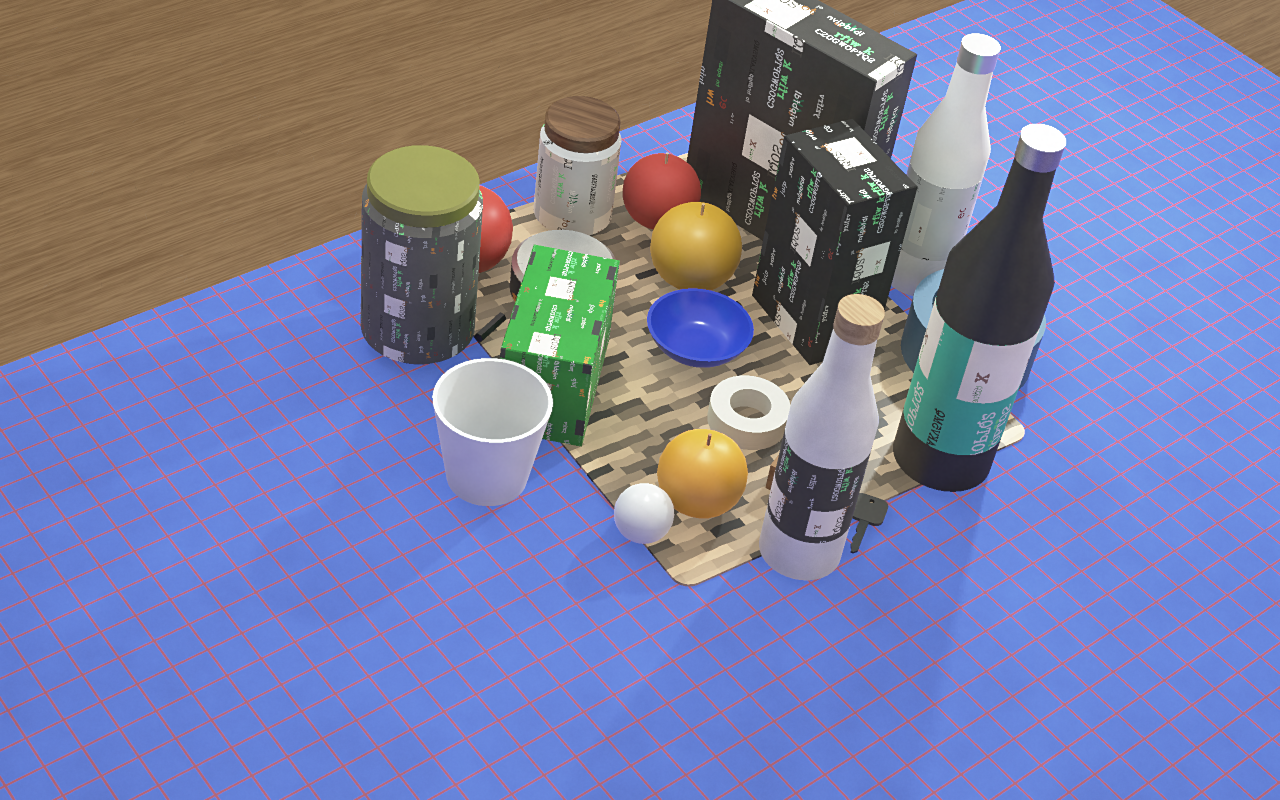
- depth at the jar near (x=577, y=165): 1.5 meters.
- viewer distance to the bottle near (x=982, y=328): 1.3 meters.
- pixel (x=913, y=382) distance from lens: 1.4 meters.
- depth order pixel (x=483, y=396) vs pixel (x=669, y=108) - farther: Pixel (x=669, y=108).
- nearer of pixel (x=891, y=508) and pixel (x=461, y=129): Pixel (x=891, y=508).
- pixel (x=788, y=527) depth from viewpoint: 1.3 meters.
- distance from camera to pixel (x=1064, y=159): 1.7 meters.
